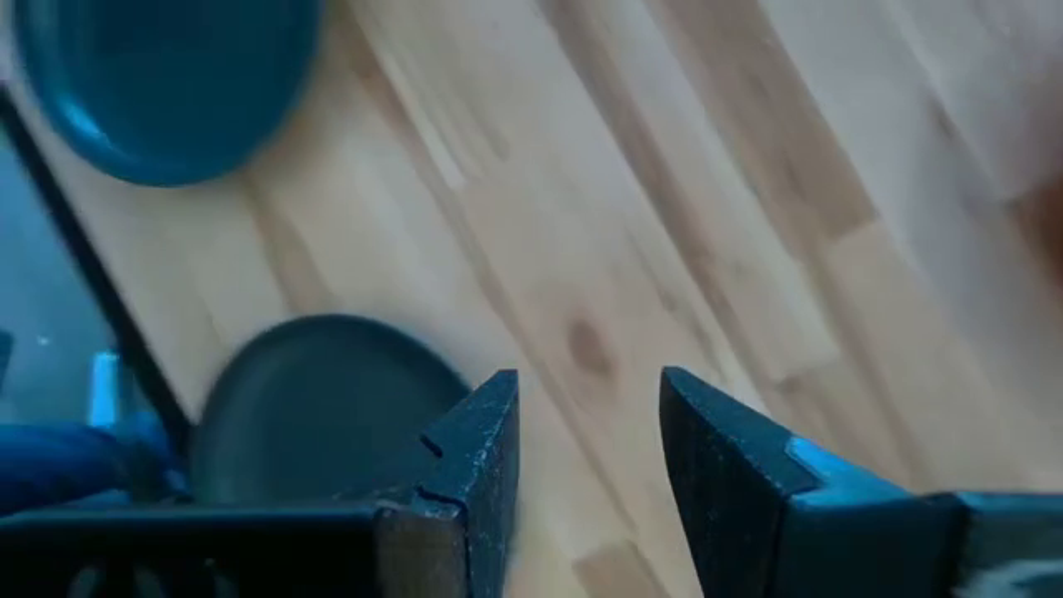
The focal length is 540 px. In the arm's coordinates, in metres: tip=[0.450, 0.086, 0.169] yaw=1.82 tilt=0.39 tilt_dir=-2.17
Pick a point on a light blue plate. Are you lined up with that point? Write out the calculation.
Light blue plate: at (168, 77)
Spot straight below the gripper: (653, 314)
Gap right in the image: about -0.281 m
Gap up in the image: about 0.137 m
Image right, in the arm's axes = (cos(yaw), sin(yaw)) = (cos(1.82), sin(1.82)) = (-0.247, 0.969)
Image up, in the arm's axes = (-sin(yaw), cos(yaw)) = (-0.969, -0.247)
Move = gap right * image right + gap up * image up = -0.281 * (-0.247, 0.969) + 0.137 * (-0.969, -0.247) = (-0.063, -0.306) m
New position = tip + move = (0.450, 0.086) + (-0.063, -0.306) = (0.387, -0.220) m
Distance to move = sqrt((-0.063)^2 + (-0.306)^2) = 0.312 m
Lined up (within 0.02 m)? 0.312 >= 0.02, so no
